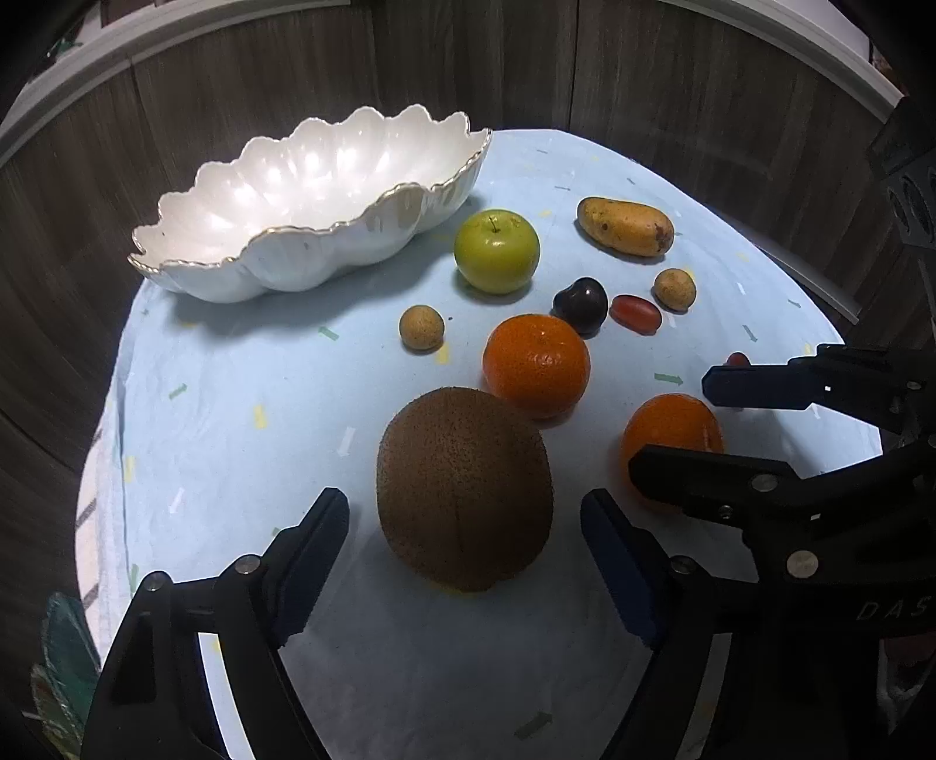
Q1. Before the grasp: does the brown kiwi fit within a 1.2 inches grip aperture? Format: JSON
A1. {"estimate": false}

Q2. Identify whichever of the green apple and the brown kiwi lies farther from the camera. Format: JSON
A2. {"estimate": "green apple"}

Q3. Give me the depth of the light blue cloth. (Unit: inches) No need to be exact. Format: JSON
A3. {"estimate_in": 6}

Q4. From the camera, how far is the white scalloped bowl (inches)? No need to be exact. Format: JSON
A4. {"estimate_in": 11}

